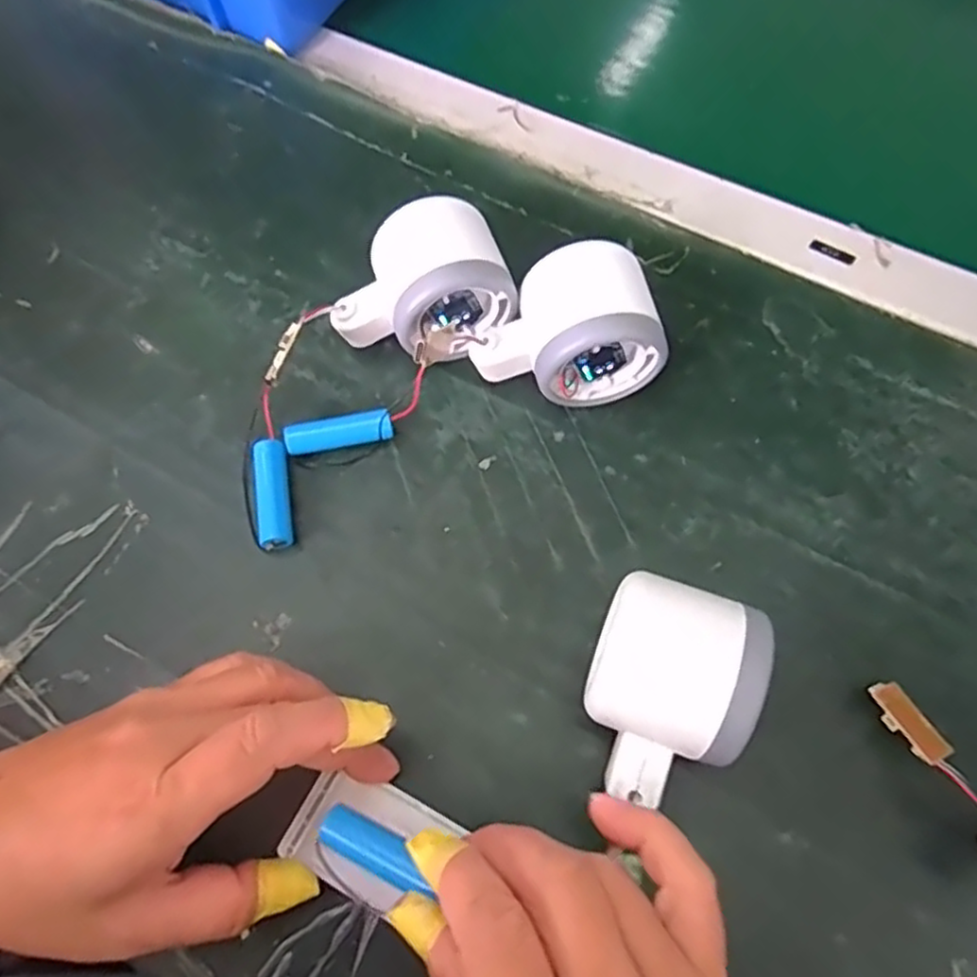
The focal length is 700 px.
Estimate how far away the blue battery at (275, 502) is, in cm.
31.8
